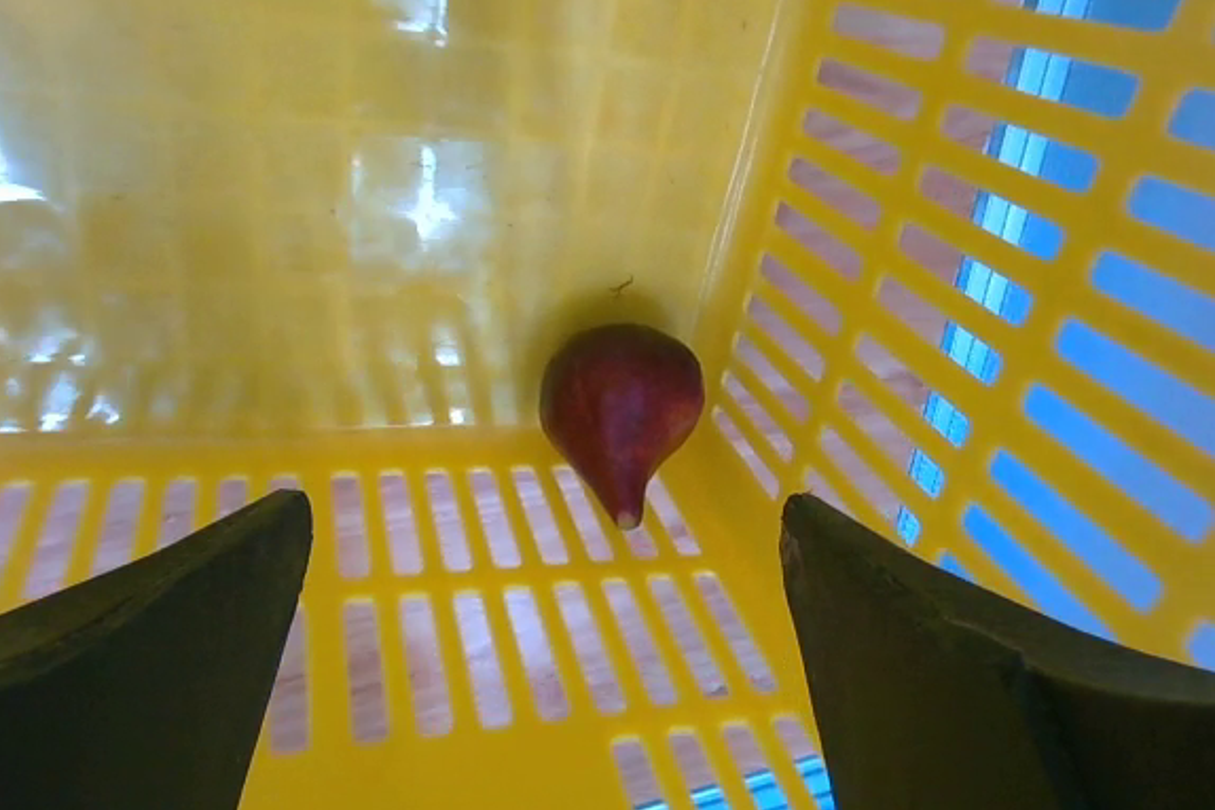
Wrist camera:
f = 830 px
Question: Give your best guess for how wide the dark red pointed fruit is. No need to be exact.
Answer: 48 millimetres.

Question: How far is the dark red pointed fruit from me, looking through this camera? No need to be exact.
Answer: 239 millimetres.

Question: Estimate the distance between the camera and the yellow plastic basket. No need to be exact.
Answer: 213 millimetres.

